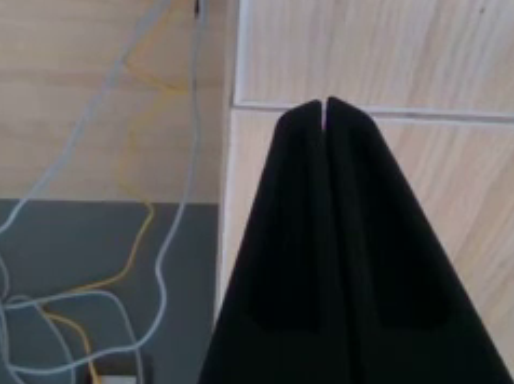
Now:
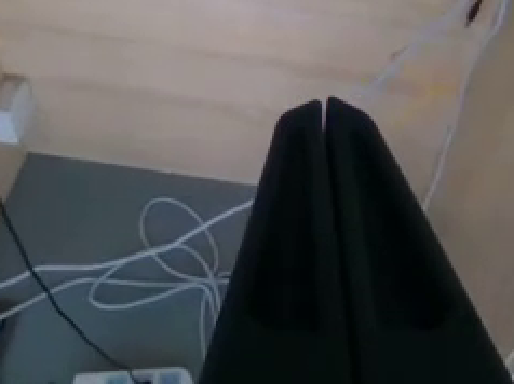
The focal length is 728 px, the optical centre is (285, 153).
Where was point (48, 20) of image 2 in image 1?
out of view
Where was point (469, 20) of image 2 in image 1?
[196, 9]
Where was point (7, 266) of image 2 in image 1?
out of view
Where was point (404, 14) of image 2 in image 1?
[136, 11]
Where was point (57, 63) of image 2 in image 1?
out of view
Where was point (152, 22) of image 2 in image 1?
out of view
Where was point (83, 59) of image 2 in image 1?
out of view
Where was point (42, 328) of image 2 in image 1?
out of view
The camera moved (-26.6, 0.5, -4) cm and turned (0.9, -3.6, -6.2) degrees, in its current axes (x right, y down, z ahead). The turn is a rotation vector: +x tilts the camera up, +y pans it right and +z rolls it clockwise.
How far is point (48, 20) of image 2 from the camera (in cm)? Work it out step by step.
Match in image 1: out of view, so can't triangulate
Estimated depth ≈ 101.7 cm
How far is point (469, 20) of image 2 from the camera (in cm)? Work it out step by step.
Match in image 1: (196, 9)
Lens distortion: small
With the camera's turn undone = (196, 9) rotated by (-0.9, 3.6, 6.2) degrees = (258, 15)
Disparity in x = 258 − 469 = -211 px
Pixels from centre = 258 − 285 = -27 px
Depth = (focal length × move right − pixels from centre × move ahead) ÷ disparity = (728 × (-26.6) − (-27) × (-4)) ÷ (-211) = (-19364.8 − 108) ÷ (-211) = -19472.8 ÷ (-211) = 92.3 cm
